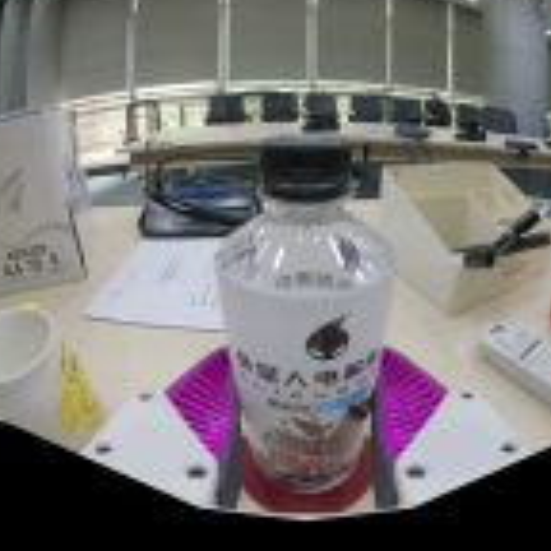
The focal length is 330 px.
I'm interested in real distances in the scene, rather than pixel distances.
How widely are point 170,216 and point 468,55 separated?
22.657 ft

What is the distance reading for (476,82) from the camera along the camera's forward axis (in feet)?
16.043

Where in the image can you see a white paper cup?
[17,365]

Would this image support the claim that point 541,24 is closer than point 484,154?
No

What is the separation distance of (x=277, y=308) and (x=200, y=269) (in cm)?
33.5

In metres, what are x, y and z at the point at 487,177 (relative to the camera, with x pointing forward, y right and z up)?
(0.423, 0.326, 0.139)

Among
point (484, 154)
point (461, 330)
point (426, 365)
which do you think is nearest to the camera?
point (426, 365)

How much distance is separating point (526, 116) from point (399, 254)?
4.412 metres

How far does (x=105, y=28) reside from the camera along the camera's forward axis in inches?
133.24

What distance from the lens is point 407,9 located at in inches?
158.44

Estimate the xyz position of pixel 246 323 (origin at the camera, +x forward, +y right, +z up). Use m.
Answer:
(0.107, -0.009, -0.016)

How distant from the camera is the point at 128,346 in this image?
0.295 m

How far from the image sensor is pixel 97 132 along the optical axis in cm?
420.7

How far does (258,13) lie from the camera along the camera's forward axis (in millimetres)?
3808

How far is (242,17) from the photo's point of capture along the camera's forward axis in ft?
12.469

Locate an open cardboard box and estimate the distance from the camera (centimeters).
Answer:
(464, 227), 38.8 centimeters

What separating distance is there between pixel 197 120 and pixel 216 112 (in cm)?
61.0

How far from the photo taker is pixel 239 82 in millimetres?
4318

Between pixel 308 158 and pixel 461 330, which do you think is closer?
pixel 308 158
